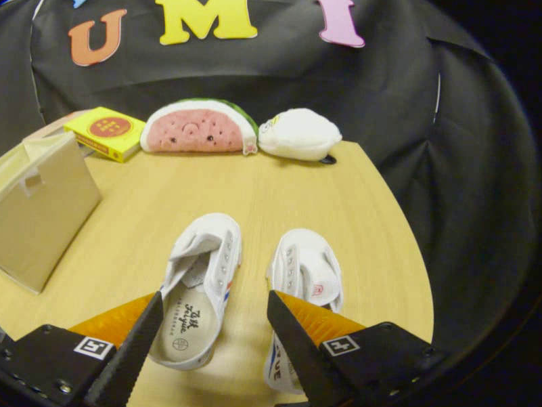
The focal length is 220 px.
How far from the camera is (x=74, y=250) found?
8.80 inches

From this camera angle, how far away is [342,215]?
0.37m

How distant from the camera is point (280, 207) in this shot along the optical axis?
37.5cm

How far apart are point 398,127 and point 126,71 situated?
1104mm

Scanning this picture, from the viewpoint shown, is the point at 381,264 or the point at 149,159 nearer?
the point at 381,264

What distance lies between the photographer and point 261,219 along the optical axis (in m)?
0.34

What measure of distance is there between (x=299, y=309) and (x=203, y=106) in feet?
1.58

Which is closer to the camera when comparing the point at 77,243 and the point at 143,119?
the point at 77,243

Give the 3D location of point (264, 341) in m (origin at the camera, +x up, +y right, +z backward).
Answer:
(-0.165, 0.004, -0.184)

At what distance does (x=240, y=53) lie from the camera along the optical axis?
555 mm

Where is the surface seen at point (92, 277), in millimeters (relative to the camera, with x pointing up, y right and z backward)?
(-119, -226, -199)

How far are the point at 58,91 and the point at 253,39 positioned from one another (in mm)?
908

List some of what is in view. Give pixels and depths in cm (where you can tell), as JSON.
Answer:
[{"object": "watermelon plush", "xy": [198, 128], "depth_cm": 44.6}, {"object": "desk", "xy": [187, 187], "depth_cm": 39.1}, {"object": "yellow box", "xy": [107, 132], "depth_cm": 43.8}, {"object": "white plush", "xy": [298, 133], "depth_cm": 45.2}, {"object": "closed storage box", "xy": [28, 211]}]

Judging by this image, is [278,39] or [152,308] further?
[278,39]

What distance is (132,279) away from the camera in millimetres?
217

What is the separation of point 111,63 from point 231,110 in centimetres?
62.6

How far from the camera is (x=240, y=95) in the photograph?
2.158 ft

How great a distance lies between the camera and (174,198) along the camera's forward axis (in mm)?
361
